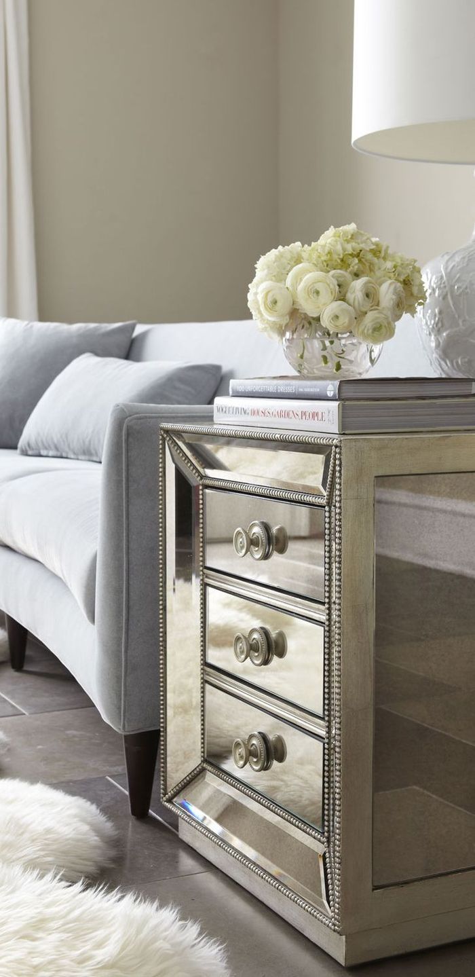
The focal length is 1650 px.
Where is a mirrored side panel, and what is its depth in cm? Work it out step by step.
Position in the image: (183, 621)
Edges: (168, 449), (183, 777)
Size in the image = sqrt((183 - 168)^2 + (777 - 449)^2) = 328 px
Physical size ≈ 51.9 cm
Depth = focal length * physical size / size in the image = 1650 * 51.9 / 328 = 261.1 cm
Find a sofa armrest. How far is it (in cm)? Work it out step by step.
Position in the image: (131, 565)
Edges: (122, 732), (140, 407)
Size in the image = sqrt((140 - 122)^2 + (732 - 407)^2) = 325 px
Physical size ≈ 54.0 cm
Depth = focal length * physical size / size in the image = 1650 * 54.0 / 325 = 274.2 cm
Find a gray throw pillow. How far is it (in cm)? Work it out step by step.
Position in the image: (99, 396)
Edges: (22, 433), (220, 366)
Size in the image = sqrt((220 - 22)^2 + (433 - 366)^2) = 209 px
Physical size ≈ 50.0 cm
Depth = focal length * physical size / size in the image = 1650 * 50.0 / 209 = 394.7 cm
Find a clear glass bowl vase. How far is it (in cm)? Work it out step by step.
Position in the image: (328, 354)
Edges: (282, 346), (376, 362)
Size in the image = sqrt((376 - 282)^2 + (362 - 346)^2) = 95 px
Physical size ≈ 14.4 cm
Depth = focal length * physical size / size in the image = 1650 * 14.4 / 95 = 250.1 cm
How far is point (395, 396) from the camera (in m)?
2.273
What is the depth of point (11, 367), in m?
4.532
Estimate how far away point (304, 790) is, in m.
2.306
